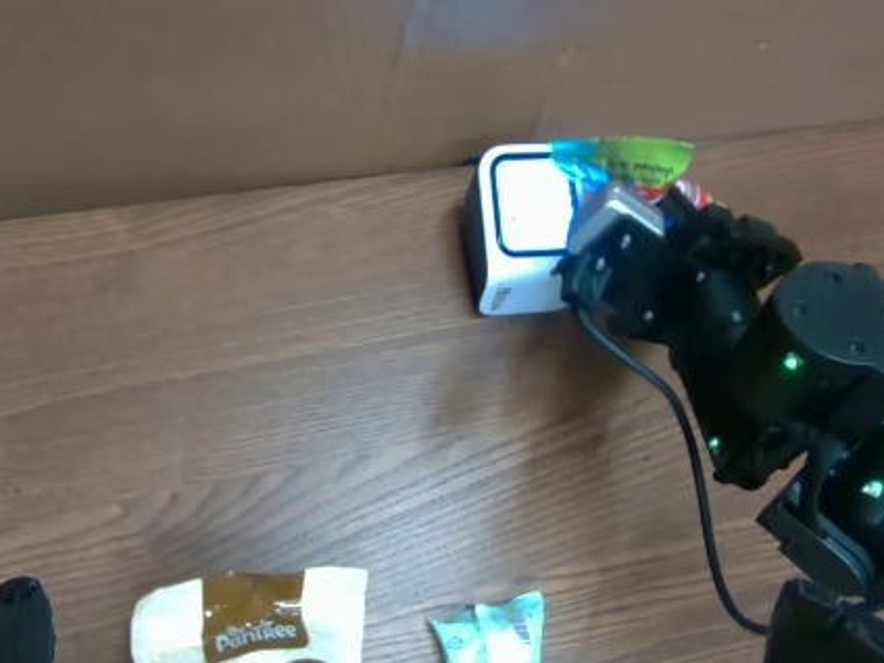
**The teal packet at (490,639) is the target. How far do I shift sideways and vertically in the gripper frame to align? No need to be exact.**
The gripper should go 64 millimetres to the right and 311 millimetres down.

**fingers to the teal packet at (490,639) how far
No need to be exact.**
I'd put it at 425 millimetres.

